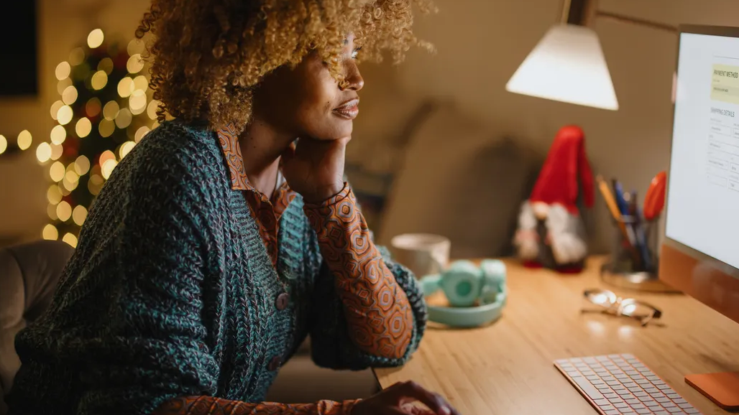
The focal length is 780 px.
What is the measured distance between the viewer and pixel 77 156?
257 cm

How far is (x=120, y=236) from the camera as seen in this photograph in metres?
0.99

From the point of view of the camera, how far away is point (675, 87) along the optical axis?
129 cm

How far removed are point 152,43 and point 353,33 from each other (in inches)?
12.2

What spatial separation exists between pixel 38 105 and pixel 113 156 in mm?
341

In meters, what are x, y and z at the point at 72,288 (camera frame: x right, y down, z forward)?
(-0.39, 0.11, 1.03)

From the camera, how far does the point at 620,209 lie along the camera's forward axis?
5.55ft

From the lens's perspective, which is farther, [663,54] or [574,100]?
[663,54]

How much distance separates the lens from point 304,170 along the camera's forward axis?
1.27 metres

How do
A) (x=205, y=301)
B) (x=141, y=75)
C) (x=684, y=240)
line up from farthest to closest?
(x=141, y=75) > (x=684, y=240) > (x=205, y=301)

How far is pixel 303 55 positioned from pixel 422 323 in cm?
53

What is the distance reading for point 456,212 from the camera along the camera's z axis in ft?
6.77

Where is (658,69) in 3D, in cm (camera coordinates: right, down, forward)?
(74, -36, 199)

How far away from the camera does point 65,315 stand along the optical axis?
3.40 ft

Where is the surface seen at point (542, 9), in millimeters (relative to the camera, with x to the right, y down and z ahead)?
(438, -502, 1961)

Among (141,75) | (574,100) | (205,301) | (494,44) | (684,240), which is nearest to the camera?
(205,301)

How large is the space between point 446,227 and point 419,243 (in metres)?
0.38

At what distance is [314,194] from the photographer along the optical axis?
126 centimetres

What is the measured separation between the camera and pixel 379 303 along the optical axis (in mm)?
1290

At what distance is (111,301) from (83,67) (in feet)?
5.55

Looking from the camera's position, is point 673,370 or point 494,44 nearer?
point 673,370

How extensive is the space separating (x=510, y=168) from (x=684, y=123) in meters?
0.78
